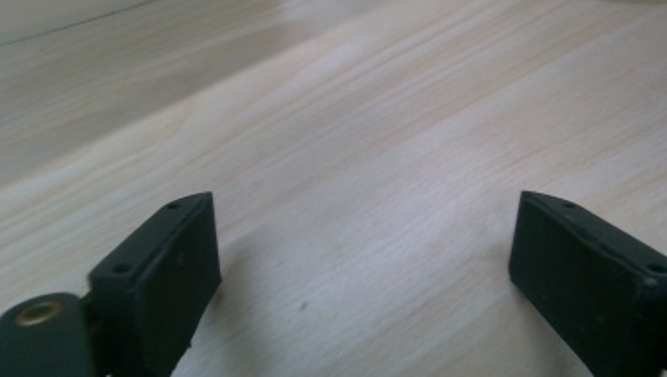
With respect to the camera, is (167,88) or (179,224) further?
(167,88)

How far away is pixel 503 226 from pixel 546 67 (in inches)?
2.66

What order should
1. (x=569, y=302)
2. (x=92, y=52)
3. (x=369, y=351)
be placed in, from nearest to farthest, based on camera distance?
(x=569, y=302)
(x=369, y=351)
(x=92, y=52)

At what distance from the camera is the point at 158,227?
7.5 centimetres

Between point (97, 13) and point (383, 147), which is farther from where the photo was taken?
point (97, 13)

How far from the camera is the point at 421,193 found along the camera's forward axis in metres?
0.121

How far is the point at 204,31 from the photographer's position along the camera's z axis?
0.521ft

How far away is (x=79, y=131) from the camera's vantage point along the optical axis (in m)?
0.137

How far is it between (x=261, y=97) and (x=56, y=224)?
7.9 cm

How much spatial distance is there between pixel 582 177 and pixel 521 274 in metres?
0.047

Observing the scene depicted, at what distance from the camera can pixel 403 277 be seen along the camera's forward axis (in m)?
0.109

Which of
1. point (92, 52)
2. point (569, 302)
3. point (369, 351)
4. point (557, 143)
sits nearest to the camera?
point (569, 302)

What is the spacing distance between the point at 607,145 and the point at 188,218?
12.8cm

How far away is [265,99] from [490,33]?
0.298 ft

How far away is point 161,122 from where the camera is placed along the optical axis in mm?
137

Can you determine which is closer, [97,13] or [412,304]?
[412,304]

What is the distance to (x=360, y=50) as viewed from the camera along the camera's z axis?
15.0cm

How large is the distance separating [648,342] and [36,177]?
0.550 ft

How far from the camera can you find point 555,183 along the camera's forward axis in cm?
12.0

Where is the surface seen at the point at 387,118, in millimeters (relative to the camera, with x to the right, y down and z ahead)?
(18, -24, 134)

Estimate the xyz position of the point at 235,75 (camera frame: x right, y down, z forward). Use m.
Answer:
(-0.037, -0.043, 0.146)

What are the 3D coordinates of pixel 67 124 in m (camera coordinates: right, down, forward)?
(-0.098, -0.024, 0.139)

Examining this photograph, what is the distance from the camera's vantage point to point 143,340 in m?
0.061
